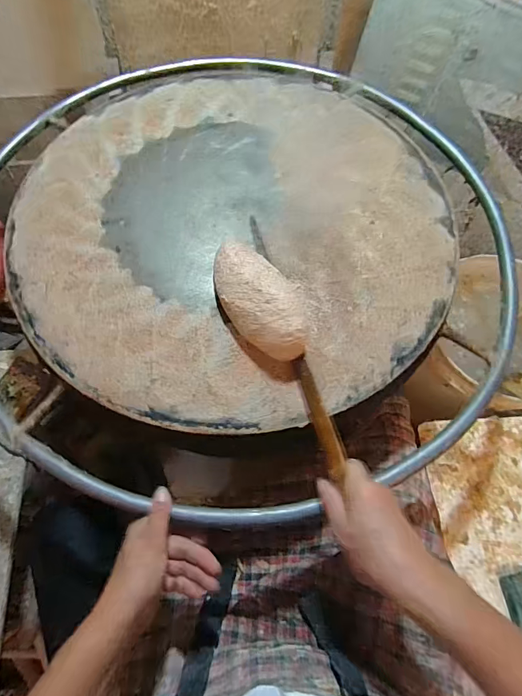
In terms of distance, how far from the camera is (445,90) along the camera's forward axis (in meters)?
0.805

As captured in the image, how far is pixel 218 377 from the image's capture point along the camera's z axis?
0.469 meters

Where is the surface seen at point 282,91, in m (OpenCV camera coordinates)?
(0.035, -0.457, 0.683)

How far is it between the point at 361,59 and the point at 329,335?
718mm

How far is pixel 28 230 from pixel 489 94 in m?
0.864

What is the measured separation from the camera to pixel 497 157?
833 millimetres

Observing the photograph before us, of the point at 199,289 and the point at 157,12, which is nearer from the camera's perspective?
the point at 199,289

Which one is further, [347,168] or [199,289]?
[347,168]

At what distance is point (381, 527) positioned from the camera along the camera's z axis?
36.4cm

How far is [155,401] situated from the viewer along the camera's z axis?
0.454 metres

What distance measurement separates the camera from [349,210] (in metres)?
0.574

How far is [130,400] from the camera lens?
453 millimetres

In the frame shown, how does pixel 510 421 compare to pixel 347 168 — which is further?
pixel 510 421

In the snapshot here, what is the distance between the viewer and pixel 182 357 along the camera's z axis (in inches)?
18.73

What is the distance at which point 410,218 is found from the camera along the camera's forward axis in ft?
1.906

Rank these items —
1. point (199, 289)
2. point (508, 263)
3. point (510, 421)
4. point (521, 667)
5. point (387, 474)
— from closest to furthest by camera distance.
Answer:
point (521, 667) < point (387, 474) < point (199, 289) < point (508, 263) < point (510, 421)

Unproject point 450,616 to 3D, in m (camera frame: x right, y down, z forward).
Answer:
(0.142, 0.203, 0.322)

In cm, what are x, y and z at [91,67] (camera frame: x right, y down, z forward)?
(-40.6, -67.0, 87.7)

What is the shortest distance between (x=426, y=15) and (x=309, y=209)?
0.521 m

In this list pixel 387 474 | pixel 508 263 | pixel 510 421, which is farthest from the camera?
pixel 510 421

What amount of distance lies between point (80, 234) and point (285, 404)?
0.372 metres

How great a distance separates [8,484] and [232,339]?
454 mm

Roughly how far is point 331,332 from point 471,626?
301mm
